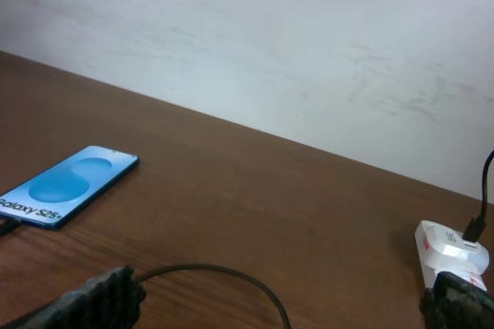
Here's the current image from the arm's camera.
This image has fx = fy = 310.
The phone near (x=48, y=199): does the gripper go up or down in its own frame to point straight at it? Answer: Down
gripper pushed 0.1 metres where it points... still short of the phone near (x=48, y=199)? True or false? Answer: True
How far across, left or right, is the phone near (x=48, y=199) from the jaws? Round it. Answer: Left: 25 centimetres
